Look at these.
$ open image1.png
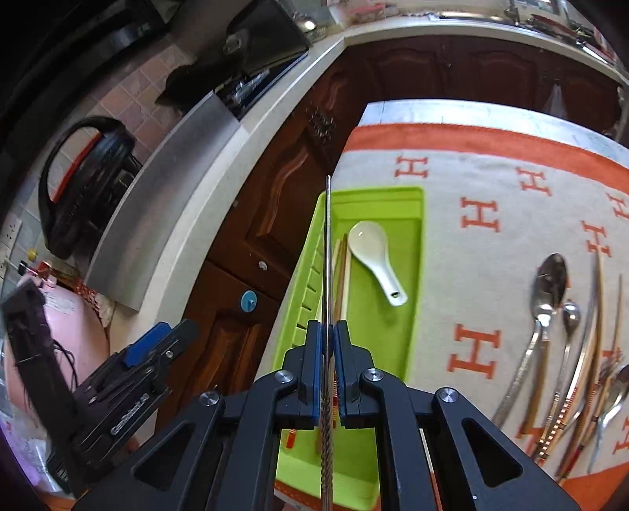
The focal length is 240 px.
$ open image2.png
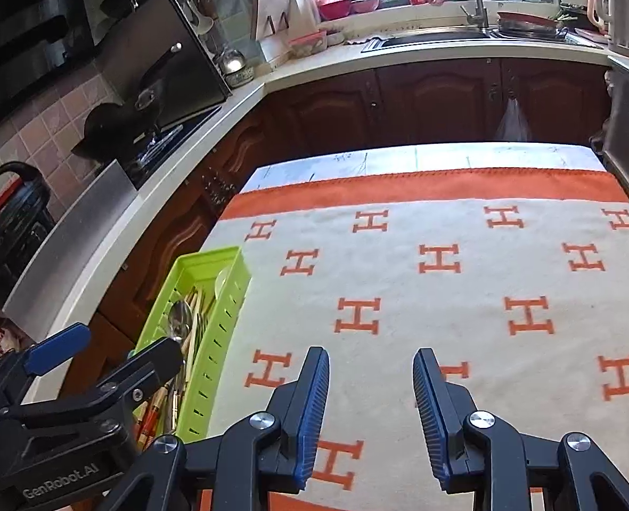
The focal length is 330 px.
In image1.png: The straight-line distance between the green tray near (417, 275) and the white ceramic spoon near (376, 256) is 1.8in.
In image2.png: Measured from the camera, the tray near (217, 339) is 13.6in away.
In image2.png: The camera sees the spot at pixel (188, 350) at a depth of 14.5in.
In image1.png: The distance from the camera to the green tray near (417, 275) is 9.0in.
